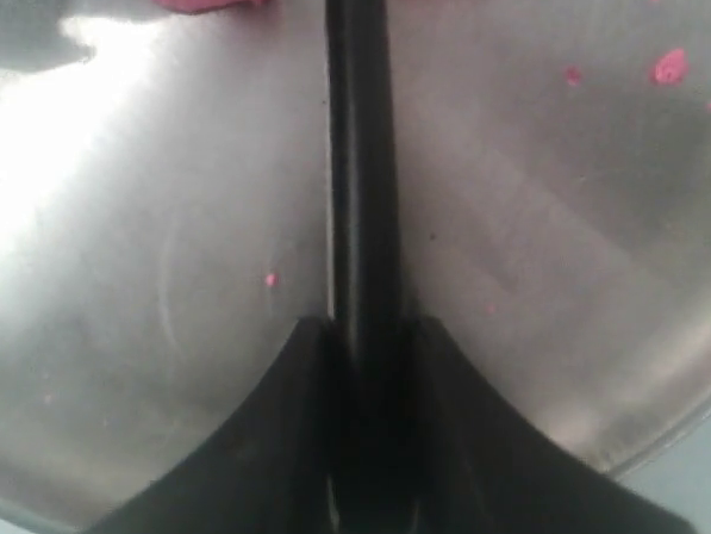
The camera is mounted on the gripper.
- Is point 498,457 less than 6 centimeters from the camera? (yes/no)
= no
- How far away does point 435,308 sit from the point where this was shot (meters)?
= 0.133
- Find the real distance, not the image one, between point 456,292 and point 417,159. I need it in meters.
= 0.031
